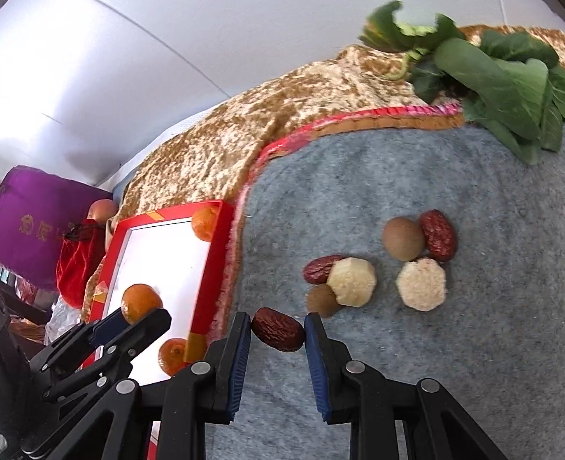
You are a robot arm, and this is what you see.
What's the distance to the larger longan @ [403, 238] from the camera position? 0.126m.
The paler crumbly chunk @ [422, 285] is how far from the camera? 0.116m.
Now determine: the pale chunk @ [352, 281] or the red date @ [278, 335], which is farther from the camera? The pale chunk.
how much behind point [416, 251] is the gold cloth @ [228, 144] 0.157m.
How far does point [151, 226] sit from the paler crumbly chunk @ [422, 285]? 0.336m.
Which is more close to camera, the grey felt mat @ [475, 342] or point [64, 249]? The grey felt mat @ [475, 342].
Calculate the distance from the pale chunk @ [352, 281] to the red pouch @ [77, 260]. 0.455m.
